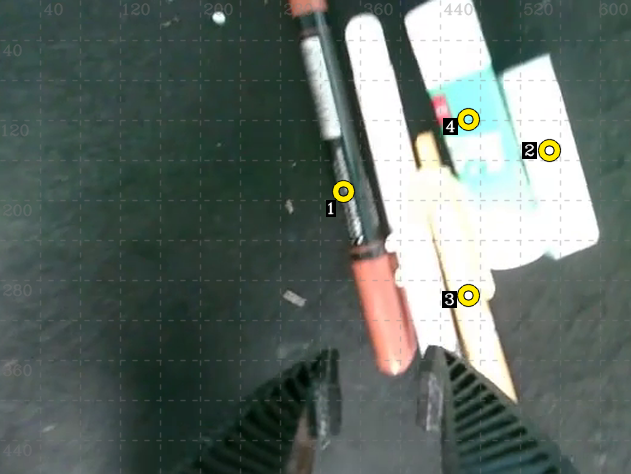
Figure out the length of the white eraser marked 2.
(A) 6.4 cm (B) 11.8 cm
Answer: (A)
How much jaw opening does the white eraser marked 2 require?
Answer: 1.8 cm
